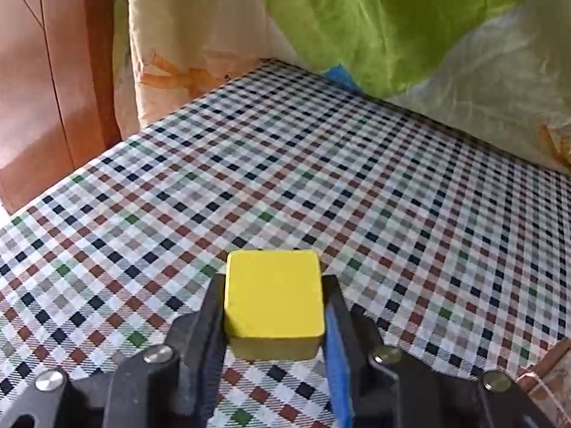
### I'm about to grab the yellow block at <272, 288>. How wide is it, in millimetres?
28 millimetres

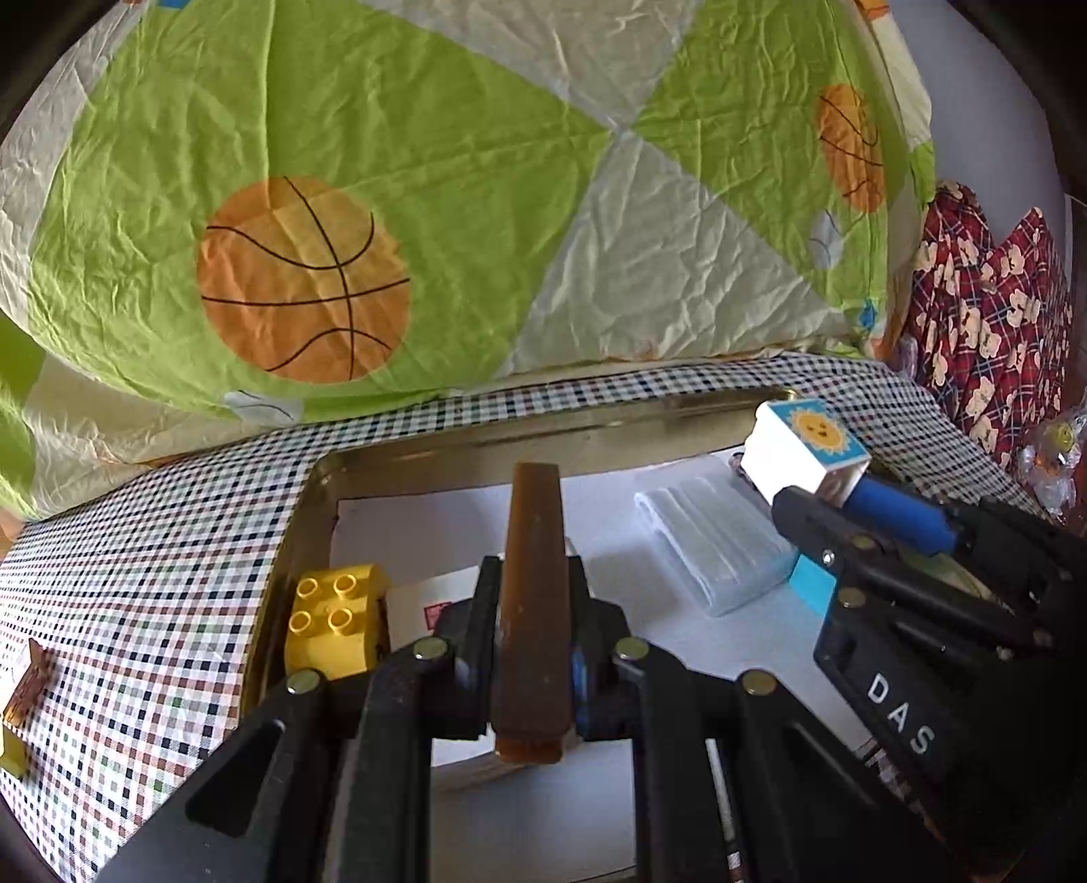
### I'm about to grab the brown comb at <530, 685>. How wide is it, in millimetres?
16 millimetres

